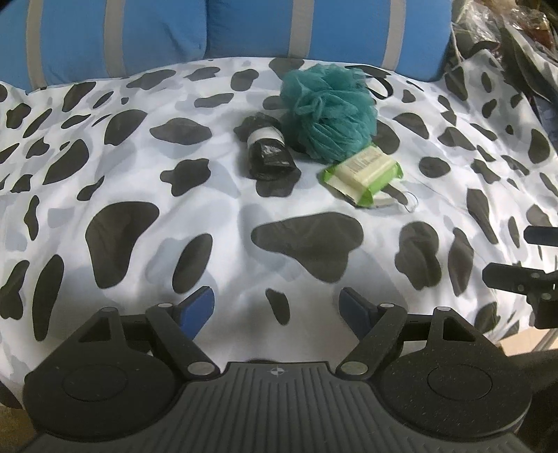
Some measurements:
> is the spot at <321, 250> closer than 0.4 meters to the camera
yes
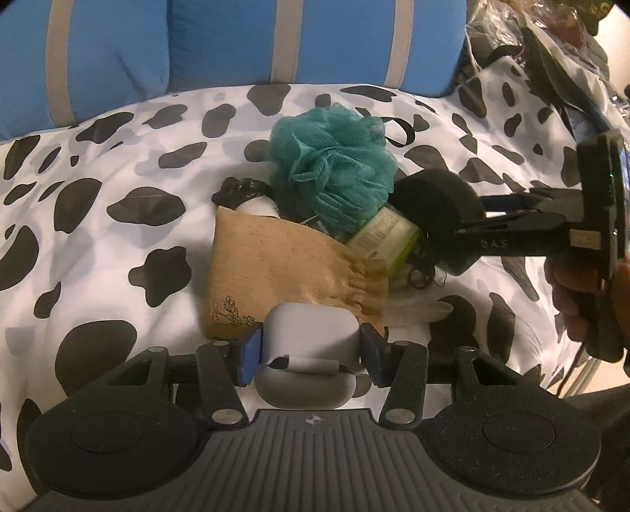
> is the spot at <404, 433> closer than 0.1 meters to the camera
yes
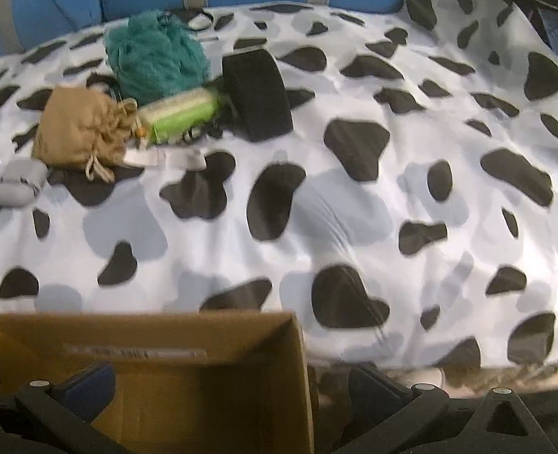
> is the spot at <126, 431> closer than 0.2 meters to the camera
no
